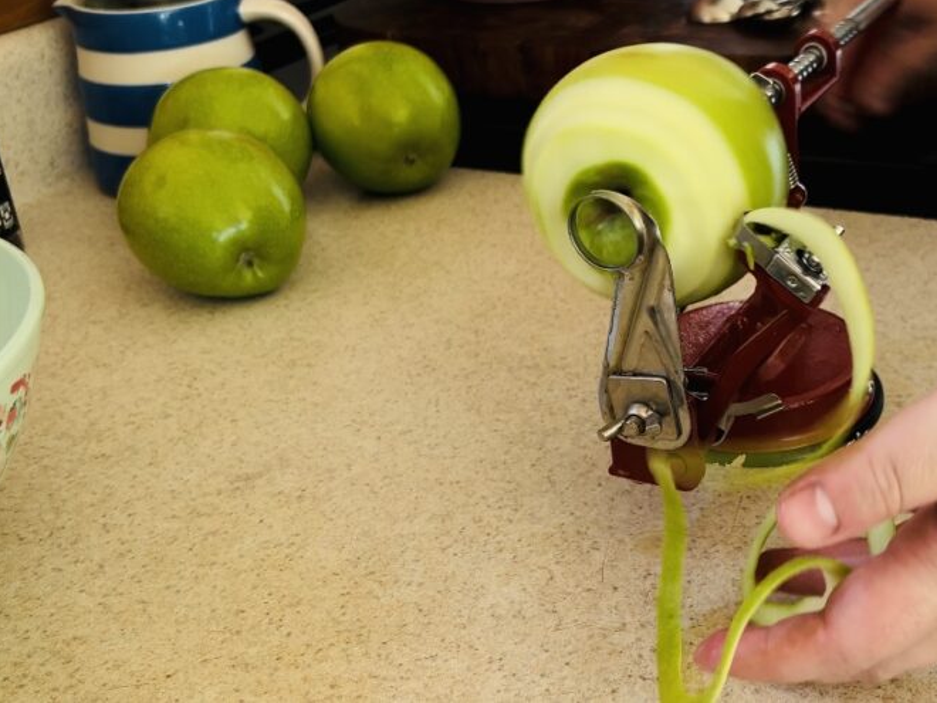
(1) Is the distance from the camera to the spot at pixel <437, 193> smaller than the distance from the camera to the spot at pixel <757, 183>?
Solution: no
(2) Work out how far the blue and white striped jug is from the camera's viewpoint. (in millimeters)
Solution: 823 millimetres
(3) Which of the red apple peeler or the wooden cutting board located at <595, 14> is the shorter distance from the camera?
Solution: the red apple peeler
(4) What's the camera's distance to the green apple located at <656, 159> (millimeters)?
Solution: 553 millimetres
